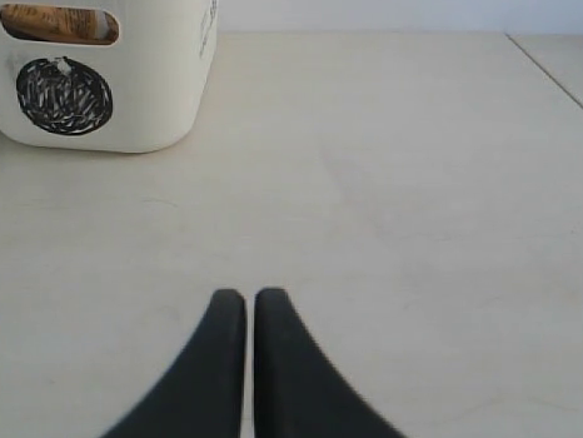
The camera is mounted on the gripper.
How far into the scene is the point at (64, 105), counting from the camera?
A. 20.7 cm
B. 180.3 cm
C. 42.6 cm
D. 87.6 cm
C. 42.6 cm
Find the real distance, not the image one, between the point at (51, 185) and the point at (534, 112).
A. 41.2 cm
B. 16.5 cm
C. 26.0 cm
A. 41.2 cm
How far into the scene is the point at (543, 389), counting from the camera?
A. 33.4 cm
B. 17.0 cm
A. 33.4 cm
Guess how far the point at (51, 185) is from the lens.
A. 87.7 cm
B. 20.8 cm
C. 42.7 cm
C. 42.7 cm
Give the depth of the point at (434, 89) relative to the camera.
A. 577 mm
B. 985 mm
A. 577 mm
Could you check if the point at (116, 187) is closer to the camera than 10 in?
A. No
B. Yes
A. No
